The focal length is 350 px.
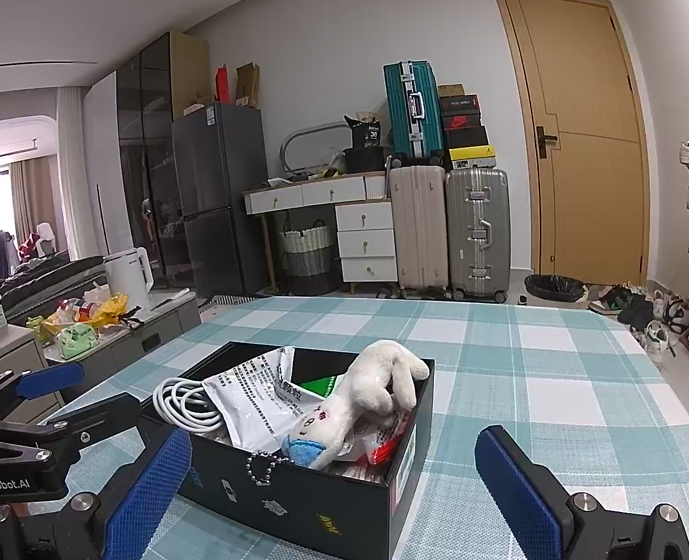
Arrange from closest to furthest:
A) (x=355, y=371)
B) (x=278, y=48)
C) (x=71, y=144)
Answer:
(x=355, y=371) → (x=278, y=48) → (x=71, y=144)

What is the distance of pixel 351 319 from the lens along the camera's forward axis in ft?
1.719

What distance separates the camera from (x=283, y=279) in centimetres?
244.2

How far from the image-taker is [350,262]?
2.092 meters

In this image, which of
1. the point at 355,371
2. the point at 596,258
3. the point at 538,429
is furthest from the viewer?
the point at 596,258

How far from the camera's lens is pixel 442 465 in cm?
21.4

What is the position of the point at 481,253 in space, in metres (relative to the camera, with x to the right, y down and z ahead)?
(0.726, -0.159, 1.756)

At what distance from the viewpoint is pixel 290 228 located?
8.330 feet

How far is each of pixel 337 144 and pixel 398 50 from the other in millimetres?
837

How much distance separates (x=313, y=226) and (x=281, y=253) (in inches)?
11.89

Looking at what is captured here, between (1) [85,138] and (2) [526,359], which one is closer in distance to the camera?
(2) [526,359]

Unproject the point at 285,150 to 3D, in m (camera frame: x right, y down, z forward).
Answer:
(-0.424, -0.977, 2.442)

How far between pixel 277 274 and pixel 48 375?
2.308m

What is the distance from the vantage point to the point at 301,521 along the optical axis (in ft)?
0.478

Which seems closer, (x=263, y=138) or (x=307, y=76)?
(x=307, y=76)

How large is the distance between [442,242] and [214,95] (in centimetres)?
216.4

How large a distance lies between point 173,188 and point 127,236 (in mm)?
750

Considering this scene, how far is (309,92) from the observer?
7.577 ft

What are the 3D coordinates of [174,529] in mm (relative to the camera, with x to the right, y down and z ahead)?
(-113, 158, 162)

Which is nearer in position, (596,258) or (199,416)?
(199,416)

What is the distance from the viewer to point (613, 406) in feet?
0.776

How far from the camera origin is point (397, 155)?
73.55 inches

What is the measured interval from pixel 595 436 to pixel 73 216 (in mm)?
3903
